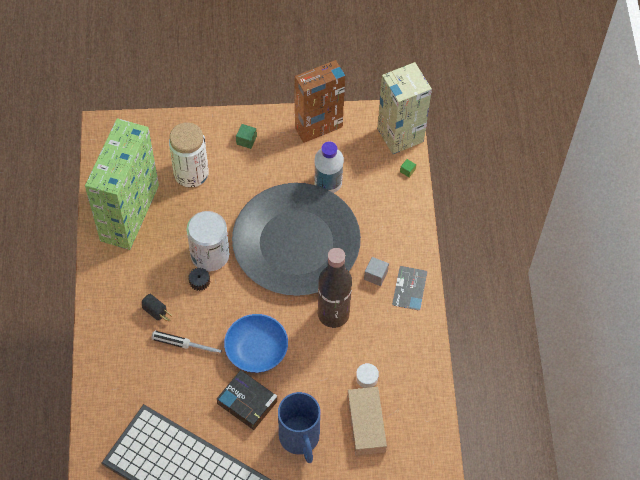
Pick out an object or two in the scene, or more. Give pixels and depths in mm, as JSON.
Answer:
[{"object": "bowl", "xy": [256, 343], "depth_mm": 2457}, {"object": "cylinder", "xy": [367, 375], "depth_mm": 2411}]

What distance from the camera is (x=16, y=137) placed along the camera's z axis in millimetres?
3664

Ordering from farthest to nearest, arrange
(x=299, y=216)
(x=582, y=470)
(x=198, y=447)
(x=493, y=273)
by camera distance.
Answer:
1. (x=493, y=273)
2. (x=582, y=470)
3. (x=299, y=216)
4. (x=198, y=447)

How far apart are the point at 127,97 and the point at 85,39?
0.242 m

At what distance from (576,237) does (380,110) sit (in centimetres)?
58.6

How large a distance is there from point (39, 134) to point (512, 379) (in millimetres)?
1450

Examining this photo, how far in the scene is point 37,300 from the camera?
3.425m

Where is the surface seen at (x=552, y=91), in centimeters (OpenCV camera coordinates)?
(65.7, -42.0, 376.1)

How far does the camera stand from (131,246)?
8.375 ft

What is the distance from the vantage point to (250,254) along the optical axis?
2.538 metres

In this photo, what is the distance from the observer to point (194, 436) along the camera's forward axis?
7.738 ft

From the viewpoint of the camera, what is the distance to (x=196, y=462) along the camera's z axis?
233.2cm

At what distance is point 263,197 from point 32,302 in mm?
1071

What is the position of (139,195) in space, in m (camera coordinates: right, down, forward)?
(-0.340, -0.084, 2.508)

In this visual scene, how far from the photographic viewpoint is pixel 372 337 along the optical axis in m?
2.471

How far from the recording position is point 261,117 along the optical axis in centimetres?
270.3

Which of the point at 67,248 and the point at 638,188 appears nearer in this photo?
the point at 638,188

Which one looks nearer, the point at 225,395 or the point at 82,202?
the point at 225,395
